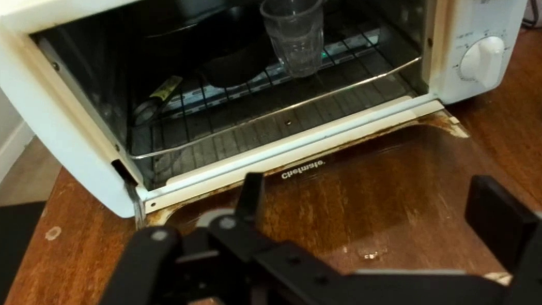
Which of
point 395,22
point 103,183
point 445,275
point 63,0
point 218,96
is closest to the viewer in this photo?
point 445,275

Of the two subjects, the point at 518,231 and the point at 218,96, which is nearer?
the point at 518,231

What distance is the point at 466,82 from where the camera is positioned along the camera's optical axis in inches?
12.72

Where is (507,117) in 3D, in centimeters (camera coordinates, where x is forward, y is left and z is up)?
(33.8, -21.9, 3.2)

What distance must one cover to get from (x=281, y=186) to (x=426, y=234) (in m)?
0.13

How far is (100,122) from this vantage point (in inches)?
10.95

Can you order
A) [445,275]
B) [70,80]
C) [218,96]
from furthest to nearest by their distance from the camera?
[218,96] → [70,80] → [445,275]

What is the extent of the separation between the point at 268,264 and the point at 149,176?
0.26 m

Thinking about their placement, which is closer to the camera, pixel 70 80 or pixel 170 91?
pixel 70 80

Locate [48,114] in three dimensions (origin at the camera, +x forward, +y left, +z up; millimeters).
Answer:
(248, 140, 24)

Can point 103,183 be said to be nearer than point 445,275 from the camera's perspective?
No

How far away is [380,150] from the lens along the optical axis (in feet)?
1.14

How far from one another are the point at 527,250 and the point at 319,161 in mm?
261

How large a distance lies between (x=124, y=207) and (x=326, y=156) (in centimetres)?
18.2

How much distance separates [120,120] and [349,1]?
0.961 feet

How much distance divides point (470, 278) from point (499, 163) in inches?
10.17

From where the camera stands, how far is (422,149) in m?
0.34

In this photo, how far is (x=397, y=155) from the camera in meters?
0.34

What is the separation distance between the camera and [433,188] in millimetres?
307

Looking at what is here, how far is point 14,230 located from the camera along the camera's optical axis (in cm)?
143.9

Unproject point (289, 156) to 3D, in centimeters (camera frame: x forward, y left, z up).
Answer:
(33.0, -1.7, -0.3)

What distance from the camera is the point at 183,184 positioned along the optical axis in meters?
0.33

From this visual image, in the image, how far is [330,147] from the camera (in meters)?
0.33
